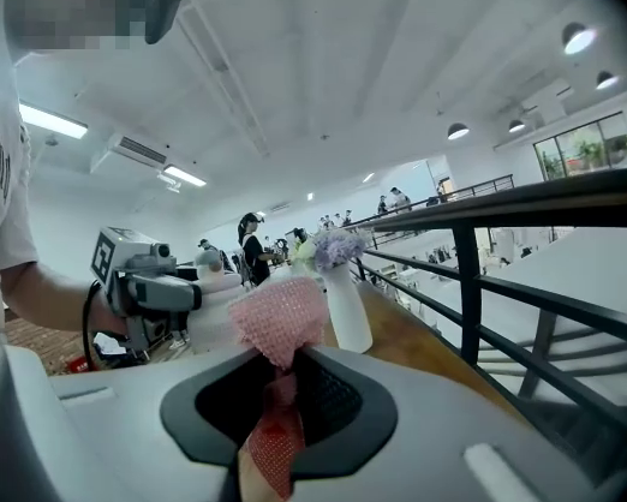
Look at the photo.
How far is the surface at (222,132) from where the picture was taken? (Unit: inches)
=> Along the camera's viewing axis, the surface at (222,132) is 108.1 inches out.
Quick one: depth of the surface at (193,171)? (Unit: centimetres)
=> The surface at (193,171) is at a depth of 321.4 centimetres.
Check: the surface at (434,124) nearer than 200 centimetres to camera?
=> No.
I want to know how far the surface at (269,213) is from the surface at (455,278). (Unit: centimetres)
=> The estimated distance from the surface at (455,278) to the surface at (269,213) is 451.3 centimetres.
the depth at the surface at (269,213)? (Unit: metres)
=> The surface at (269,213) lies at roughly 4.628 metres from the camera.
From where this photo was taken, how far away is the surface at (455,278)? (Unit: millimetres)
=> The surface at (455,278) appears at a camera distance of 568 millimetres.
